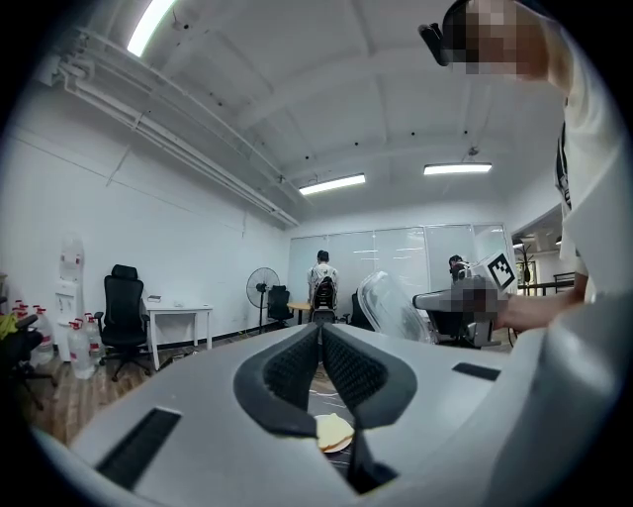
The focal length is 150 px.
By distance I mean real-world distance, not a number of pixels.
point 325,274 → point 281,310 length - 6 ft
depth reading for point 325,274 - 7 ft
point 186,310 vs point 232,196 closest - point 186,310
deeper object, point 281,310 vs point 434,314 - point 281,310
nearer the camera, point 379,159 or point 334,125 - point 334,125
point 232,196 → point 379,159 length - 10 ft
